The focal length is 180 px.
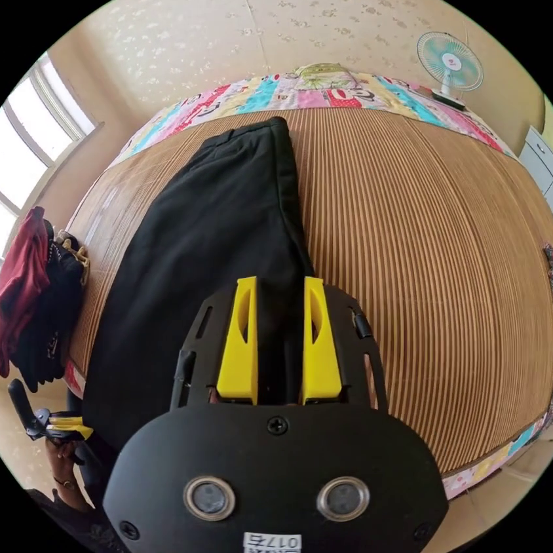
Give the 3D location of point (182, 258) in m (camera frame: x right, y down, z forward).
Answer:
(-0.132, -0.026, 0.239)

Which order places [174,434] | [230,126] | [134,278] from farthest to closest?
[230,126] → [134,278] → [174,434]

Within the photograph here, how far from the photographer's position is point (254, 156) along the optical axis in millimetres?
280

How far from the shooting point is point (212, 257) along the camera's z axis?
23.2 centimetres

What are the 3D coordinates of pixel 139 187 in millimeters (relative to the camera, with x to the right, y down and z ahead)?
(-386, -257, 404)

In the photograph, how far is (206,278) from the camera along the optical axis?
22.3cm

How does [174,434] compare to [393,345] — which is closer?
[174,434]

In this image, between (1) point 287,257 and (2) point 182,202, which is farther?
(2) point 182,202

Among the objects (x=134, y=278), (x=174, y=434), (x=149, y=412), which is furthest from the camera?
(x=134, y=278)

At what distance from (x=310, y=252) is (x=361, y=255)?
0.063 meters

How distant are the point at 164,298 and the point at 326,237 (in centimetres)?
23.0

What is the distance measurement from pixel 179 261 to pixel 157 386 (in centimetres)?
16.9

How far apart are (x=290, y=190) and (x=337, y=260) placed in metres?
0.119

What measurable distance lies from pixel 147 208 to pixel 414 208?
1.693 feet

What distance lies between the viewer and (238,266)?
0.214 meters

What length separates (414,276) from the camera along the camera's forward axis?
18.9 centimetres

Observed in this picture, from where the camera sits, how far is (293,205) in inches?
9.25

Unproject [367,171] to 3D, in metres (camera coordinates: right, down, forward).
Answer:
(0.156, -0.181, 0.267)

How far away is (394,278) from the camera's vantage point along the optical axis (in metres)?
0.192

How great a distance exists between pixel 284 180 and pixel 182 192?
0.191 metres

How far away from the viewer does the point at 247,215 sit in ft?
0.792

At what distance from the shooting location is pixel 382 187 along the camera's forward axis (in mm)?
248

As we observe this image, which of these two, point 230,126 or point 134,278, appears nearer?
point 134,278
